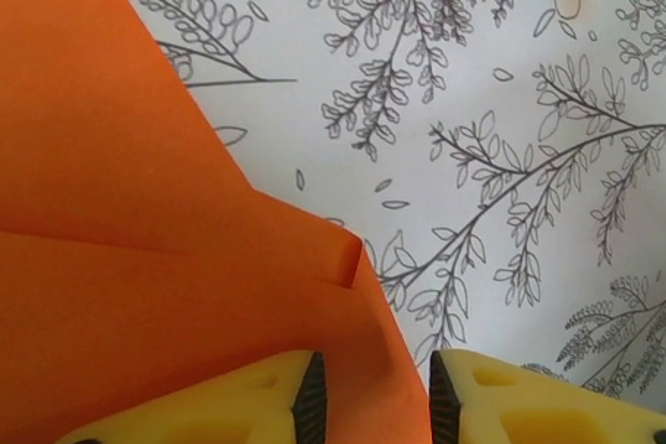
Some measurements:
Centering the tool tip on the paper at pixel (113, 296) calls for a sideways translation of 1.4 in to the left.
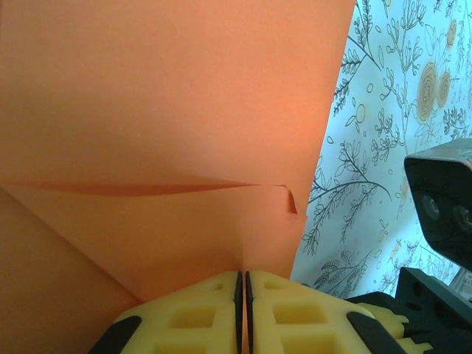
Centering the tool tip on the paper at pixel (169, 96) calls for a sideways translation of 0.7 in to the left.
